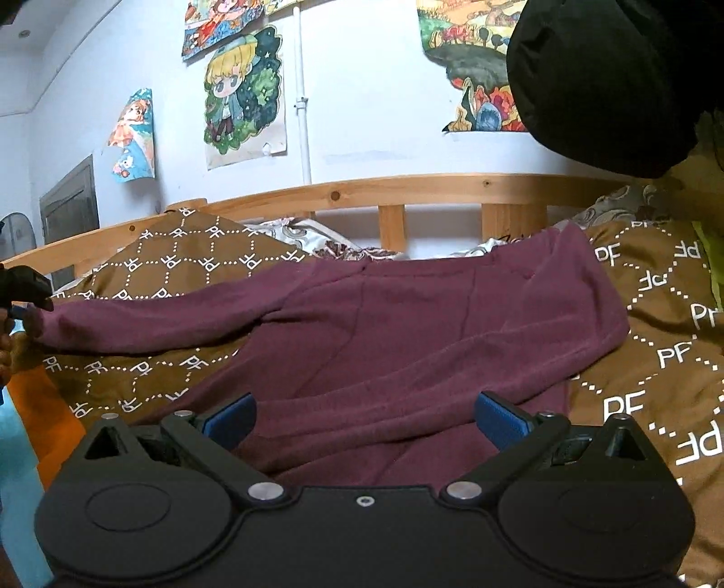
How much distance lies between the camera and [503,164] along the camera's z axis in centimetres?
55.5

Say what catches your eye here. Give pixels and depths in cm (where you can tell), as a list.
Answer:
- brown patterned bedspread (669, 317)
- wooden bed rail (453, 187): 54.4 cm

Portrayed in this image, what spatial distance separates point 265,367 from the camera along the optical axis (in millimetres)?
335

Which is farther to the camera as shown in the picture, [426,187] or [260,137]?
[260,137]

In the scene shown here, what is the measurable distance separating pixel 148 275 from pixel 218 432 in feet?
1.612

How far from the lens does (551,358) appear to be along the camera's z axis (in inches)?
9.43

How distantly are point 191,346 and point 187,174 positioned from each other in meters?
0.647

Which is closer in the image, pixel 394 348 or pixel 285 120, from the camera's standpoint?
pixel 394 348

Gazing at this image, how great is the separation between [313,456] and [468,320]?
205 millimetres

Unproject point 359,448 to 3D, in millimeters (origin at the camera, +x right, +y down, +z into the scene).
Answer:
(-5, 88, 208)

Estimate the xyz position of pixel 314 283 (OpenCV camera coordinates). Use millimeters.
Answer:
(-72, -41, 457)

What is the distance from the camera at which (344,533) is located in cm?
4.6

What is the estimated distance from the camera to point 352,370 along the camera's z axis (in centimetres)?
32.1

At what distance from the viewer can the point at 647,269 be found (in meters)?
0.247

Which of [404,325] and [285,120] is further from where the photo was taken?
[285,120]

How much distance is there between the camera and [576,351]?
0.751 ft

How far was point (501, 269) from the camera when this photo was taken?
36.4 cm

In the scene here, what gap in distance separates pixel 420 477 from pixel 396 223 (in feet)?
1.622
